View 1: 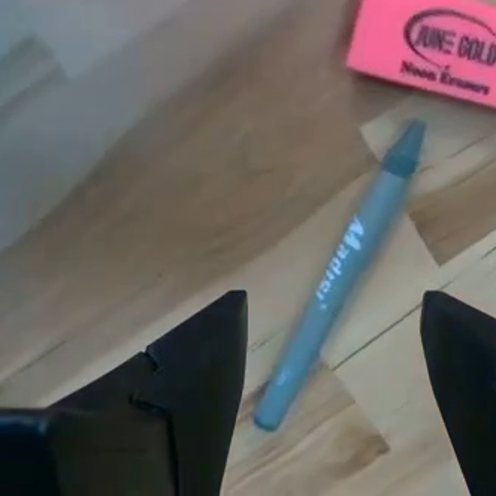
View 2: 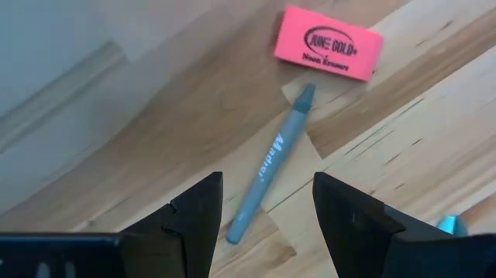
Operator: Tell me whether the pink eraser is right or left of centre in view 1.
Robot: Right
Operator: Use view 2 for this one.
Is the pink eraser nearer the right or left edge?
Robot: Right
